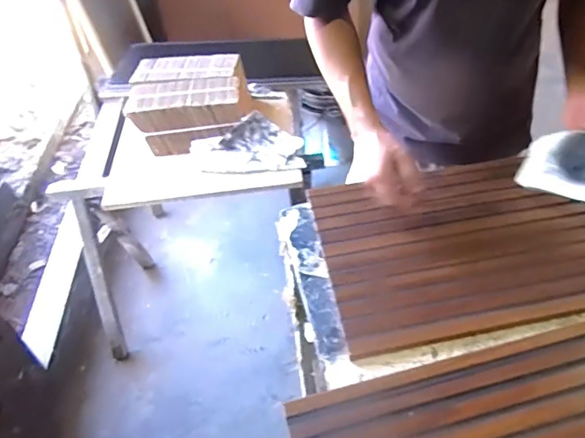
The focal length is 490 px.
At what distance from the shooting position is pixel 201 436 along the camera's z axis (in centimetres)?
154.3

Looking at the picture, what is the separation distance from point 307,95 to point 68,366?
140.9 centimetres

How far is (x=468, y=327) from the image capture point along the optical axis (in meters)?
0.701

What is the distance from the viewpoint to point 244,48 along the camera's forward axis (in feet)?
7.579

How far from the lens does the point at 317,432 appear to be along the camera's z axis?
1.955ft

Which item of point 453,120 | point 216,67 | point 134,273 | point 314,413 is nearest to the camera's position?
point 314,413

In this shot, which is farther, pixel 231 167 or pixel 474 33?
pixel 231 167

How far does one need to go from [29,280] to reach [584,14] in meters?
2.312

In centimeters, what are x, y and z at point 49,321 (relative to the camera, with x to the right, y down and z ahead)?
(-76.0, 32.2, 164.2)

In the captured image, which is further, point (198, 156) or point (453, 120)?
point (198, 156)

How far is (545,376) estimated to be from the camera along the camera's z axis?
2.038 feet

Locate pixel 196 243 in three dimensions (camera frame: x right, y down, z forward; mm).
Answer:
(-396, 104, 2119)

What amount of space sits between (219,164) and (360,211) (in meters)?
0.692

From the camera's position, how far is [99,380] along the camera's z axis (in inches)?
65.51

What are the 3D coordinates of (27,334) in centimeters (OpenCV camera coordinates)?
(-81.2, 35.6, 161.3)

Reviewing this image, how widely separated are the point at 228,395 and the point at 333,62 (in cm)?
120.6

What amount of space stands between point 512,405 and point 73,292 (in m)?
1.491

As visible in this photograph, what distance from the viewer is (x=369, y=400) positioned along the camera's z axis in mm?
622

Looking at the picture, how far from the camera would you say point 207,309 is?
184.0cm

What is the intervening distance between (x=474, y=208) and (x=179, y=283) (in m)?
1.347

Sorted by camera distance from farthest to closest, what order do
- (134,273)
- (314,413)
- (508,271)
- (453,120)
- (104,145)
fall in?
1. (104,145)
2. (134,273)
3. (453,120)
4. (508,271)
5. (314,413)

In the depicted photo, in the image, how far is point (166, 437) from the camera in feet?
4.953

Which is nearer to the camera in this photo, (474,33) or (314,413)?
(314,413)
